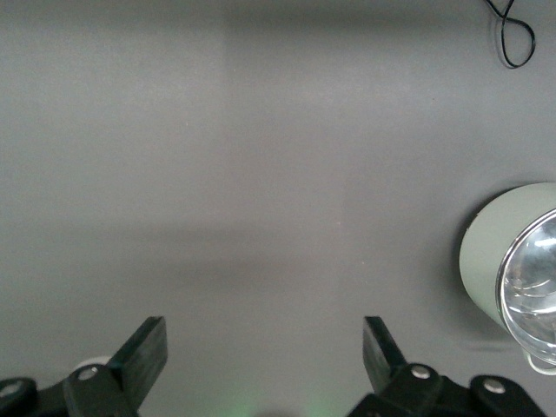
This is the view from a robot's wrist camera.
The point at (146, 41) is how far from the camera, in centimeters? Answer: It's about 53.8 cm away.
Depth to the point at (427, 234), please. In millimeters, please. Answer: 586 mm.
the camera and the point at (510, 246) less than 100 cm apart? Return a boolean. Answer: true
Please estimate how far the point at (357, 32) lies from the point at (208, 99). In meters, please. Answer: ~0.258 m
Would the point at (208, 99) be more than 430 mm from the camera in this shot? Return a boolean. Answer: true
